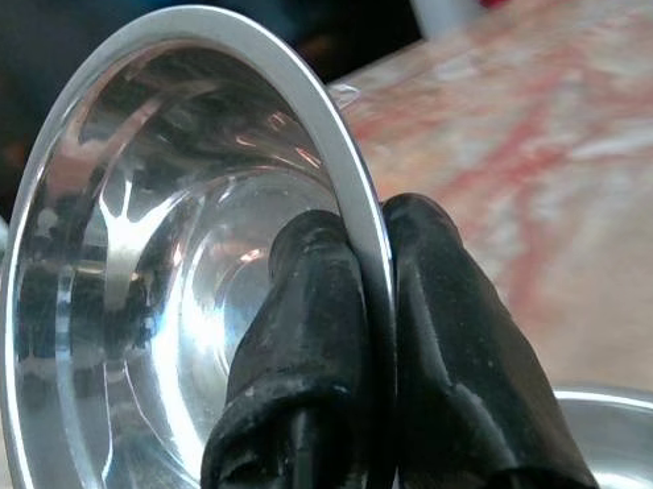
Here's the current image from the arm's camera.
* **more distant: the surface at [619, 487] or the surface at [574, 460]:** The surface at [619, 487]
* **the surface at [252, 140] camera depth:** 134 millimeters
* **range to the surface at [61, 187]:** 149 millimeters
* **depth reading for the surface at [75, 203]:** 152 millimeters
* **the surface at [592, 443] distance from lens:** 175 millimeters
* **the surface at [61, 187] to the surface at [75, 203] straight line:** 6 millimeters
